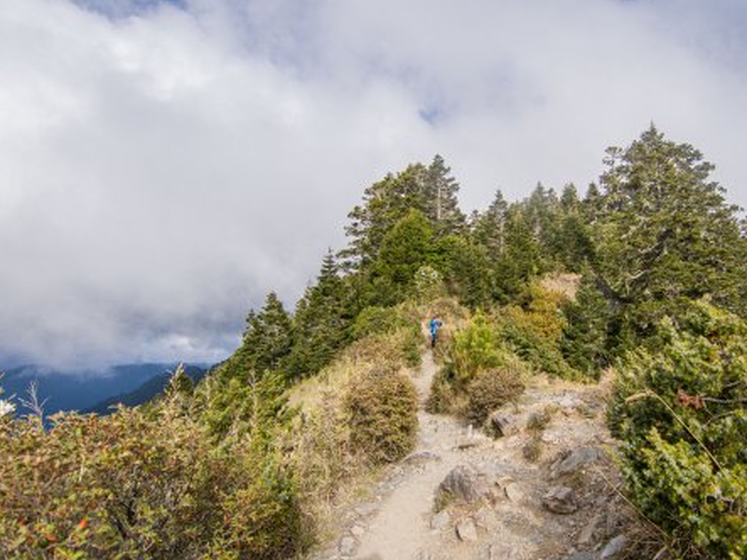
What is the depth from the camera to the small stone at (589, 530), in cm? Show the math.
Opposite edges: (595, 514), (582, 546)
True size parallel to the image plane ≈ 42.6 cm
Size in the image = √((595 − 582)² + (546 − 514)²) = 35 px
Focal length ≈ 450 px
Distance = focal length × true size / size in the image = 450 × 42.6 / 35 = 547.7 cm
